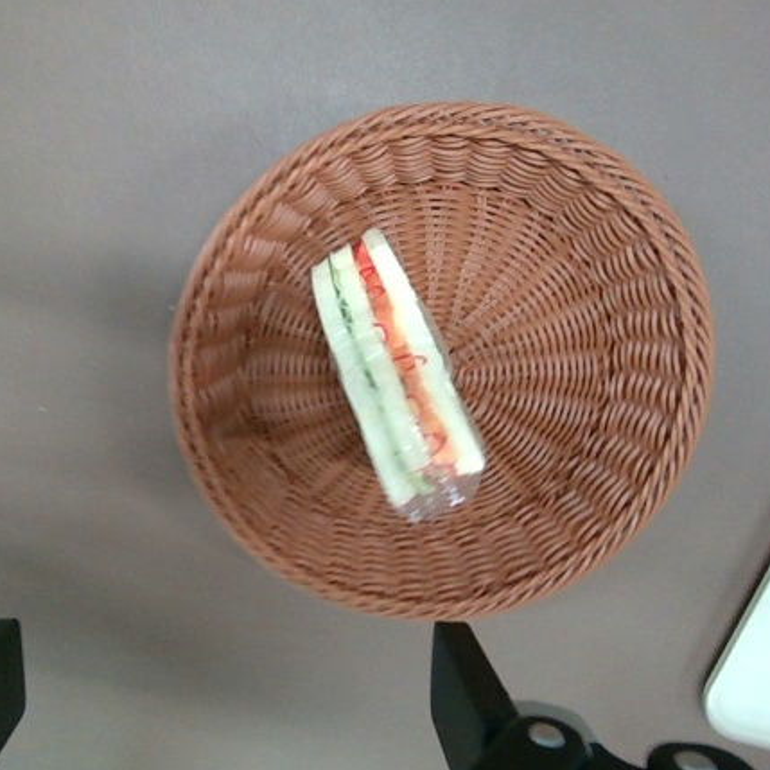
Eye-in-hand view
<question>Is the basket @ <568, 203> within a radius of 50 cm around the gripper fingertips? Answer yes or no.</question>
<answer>Yes</answer>
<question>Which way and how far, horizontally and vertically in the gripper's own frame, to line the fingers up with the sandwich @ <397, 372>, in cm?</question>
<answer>right 6.8 / up 4.0</answer>
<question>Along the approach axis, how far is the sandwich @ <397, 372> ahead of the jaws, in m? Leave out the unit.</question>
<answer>0.185</answer>
